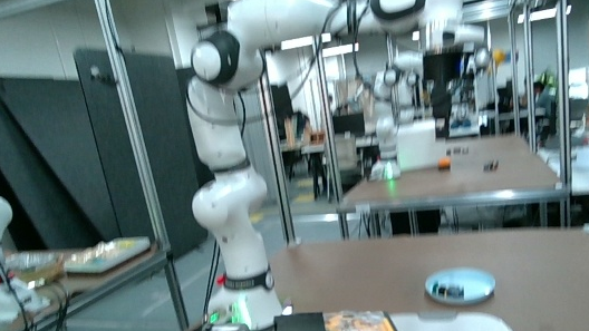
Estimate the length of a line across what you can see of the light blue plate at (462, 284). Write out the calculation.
Actual size: about 18.2 cm
Opposite edges: (425, 286), (494, 286)
Size in the image = 494 - 425 = 69 px
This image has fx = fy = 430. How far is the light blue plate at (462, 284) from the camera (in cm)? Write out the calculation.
Distance from the camera = focal length * actual size / size in the image = 430 * 18.2 / 69 = 113.4 cm
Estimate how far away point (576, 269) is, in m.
1.22
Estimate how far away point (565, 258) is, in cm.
129.3
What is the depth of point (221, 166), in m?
1.04
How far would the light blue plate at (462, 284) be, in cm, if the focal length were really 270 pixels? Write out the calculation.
Distance from the camera = focal length * actual size / size in the image = 270 * 18.2 / 69 = 71.2 cm
